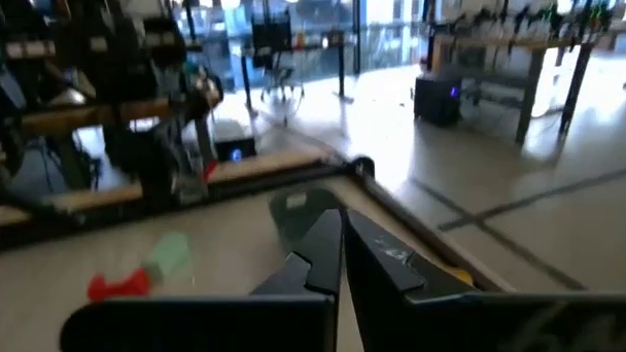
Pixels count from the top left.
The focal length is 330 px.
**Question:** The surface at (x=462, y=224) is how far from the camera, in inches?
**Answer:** 73.7 inches, roughly.

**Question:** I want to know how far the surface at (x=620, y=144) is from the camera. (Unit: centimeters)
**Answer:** It's 264.8 centimeters away.

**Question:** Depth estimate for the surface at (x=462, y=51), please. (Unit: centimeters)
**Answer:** The depth is 342.9 centimeters.

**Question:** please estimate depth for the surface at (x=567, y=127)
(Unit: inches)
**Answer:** Around 116.2 inches.

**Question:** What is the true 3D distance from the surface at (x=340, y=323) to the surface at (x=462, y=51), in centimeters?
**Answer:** That's roughly 371.8 centimeters.

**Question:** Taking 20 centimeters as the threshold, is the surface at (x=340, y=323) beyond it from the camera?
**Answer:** yes

